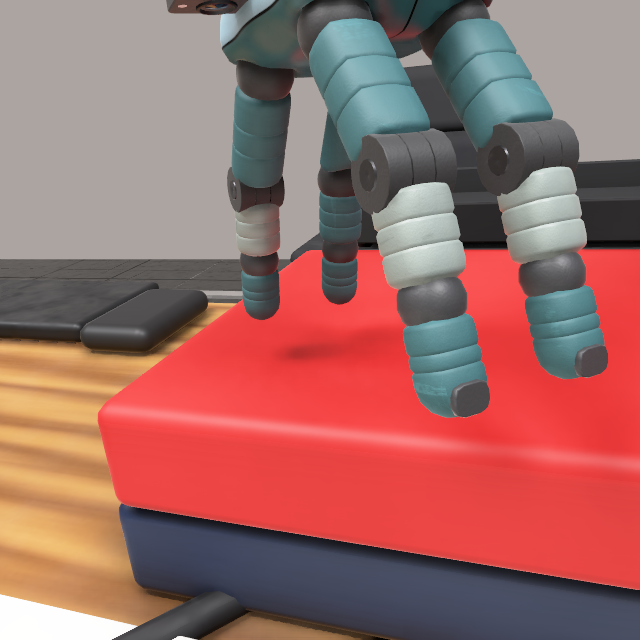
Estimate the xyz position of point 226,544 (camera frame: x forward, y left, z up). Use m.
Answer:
(0.240, 0.038, -0.092)

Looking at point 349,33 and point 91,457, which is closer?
point 349,33

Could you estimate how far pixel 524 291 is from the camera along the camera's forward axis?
0.15 meters

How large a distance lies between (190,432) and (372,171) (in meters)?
0.13

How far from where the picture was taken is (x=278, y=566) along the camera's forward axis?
0.23 m

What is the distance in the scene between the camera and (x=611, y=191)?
0.66m

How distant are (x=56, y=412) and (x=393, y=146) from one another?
0.41 m

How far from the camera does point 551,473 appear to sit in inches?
7.04

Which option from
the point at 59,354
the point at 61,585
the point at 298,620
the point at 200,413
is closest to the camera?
the point at 200,413

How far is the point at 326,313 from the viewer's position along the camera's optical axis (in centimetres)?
31.3

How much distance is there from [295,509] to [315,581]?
1.50 inches

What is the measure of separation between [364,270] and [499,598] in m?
0.22

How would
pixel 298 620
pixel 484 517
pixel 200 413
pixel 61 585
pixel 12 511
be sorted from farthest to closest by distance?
pixel 12 511 → pixel 61 585 → pixel 298 620 → pixel 200 413 → pixel 484 517

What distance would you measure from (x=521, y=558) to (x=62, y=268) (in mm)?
4601

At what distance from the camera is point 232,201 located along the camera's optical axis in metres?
0.23

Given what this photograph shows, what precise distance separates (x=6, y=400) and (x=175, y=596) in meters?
0.29

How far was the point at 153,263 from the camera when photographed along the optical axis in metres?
4.24

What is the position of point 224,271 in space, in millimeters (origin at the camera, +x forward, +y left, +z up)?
(3863, 630, 320)

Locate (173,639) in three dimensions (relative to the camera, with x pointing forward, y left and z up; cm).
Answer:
(23.6, 5.9, -12.9)

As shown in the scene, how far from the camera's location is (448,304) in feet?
0.42

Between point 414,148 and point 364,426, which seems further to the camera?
point 364,426

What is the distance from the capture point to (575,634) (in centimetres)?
20.3

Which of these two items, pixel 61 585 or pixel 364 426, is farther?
pixel 61 585
